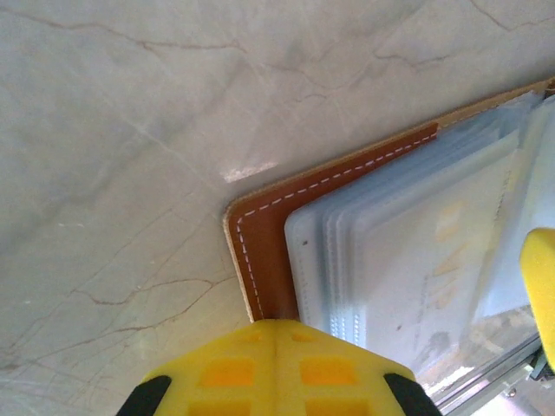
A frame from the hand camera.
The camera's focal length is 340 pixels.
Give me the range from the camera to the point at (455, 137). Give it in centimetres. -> Maybe 8.6 centimetres.
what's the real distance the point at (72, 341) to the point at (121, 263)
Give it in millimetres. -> roughly 20 millimetres
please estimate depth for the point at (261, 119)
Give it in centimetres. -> It's about 6.5 centimetres away.
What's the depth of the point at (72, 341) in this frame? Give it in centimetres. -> Close to 6.8 centimetres.
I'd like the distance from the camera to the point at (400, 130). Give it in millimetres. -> 84 millimetres.
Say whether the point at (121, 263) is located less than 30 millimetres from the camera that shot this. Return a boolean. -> False
